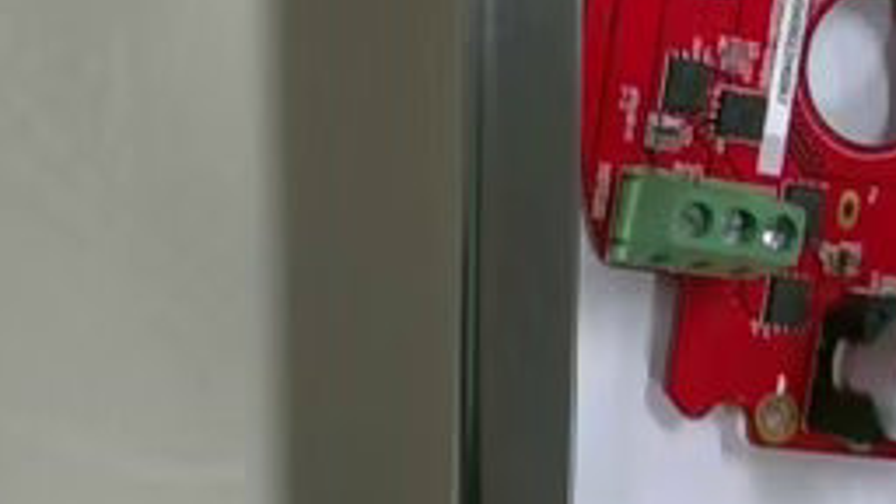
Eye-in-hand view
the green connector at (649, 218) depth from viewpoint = 143 millimetres.
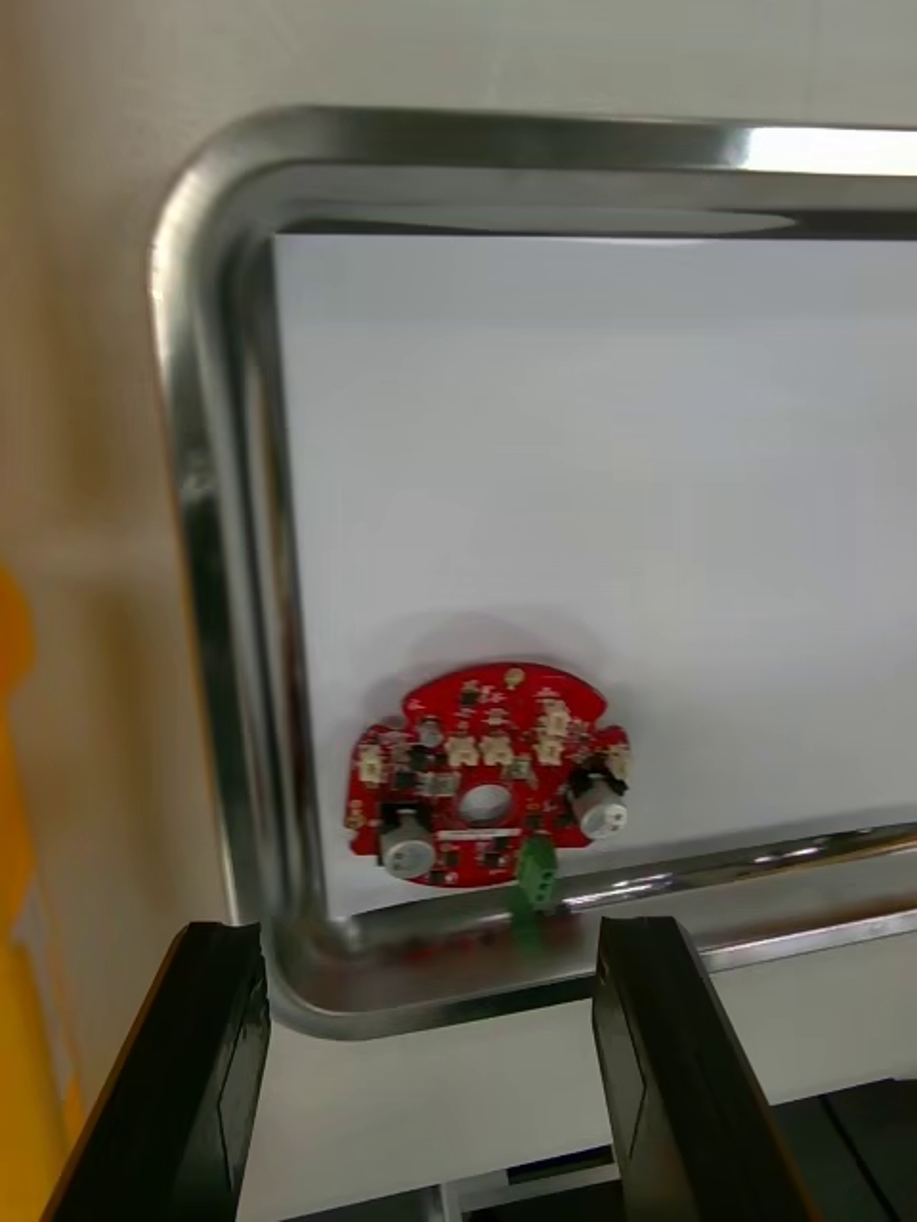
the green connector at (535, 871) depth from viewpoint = 247 millimetres.
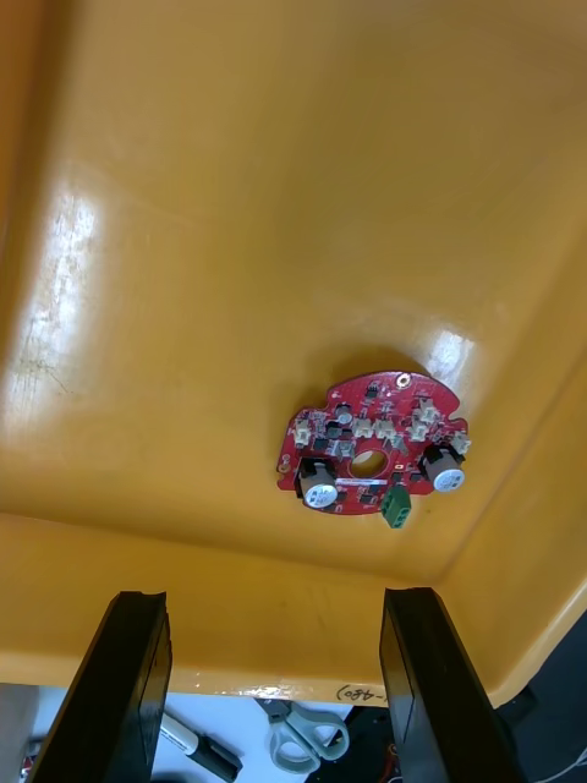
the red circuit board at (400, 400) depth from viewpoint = 218 millimetres.
